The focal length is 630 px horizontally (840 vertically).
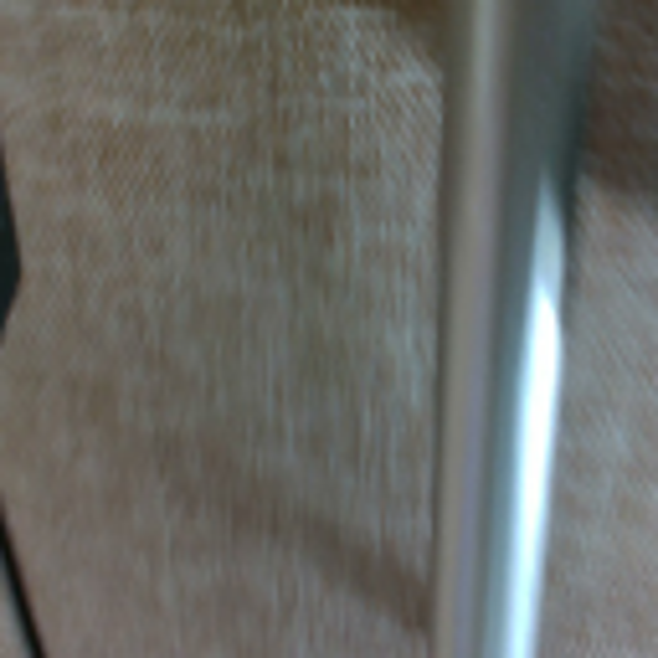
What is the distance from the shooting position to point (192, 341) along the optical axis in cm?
9.9

